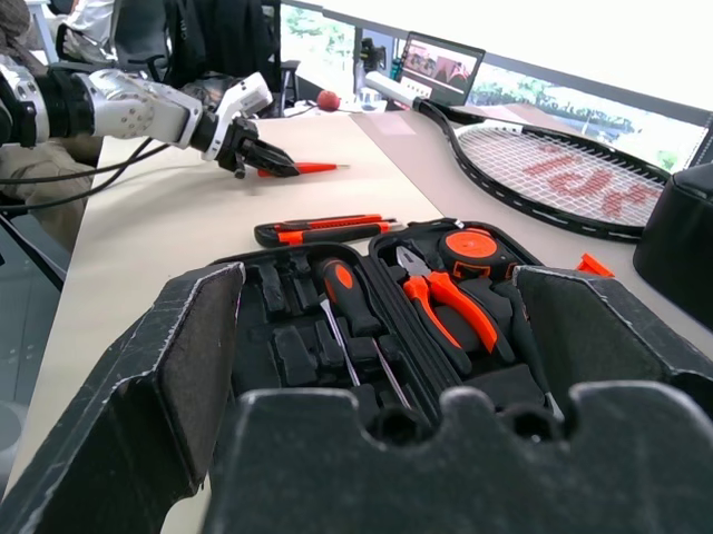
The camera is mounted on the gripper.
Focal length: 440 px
What's the spatial distance between the spot at pixel <165, 334> and the spot at pixel <549, 52>? Measure in mm.

1138

From the camera's viewpoint, is the spot at pixel <549, 52> closer in than the spot at pixel <259, 171>?

No.

Range to the spot at pixel <674, 250>? Measure in mm.

392

Give me the depth of the spot at pixel <520, 236>. Measure in mm.

483

Say the depth of the spot at pixel <533, 297>. Measure in mm.

94

What's the depth to the spot at pixel <165, 334>? Measure in mm.

63

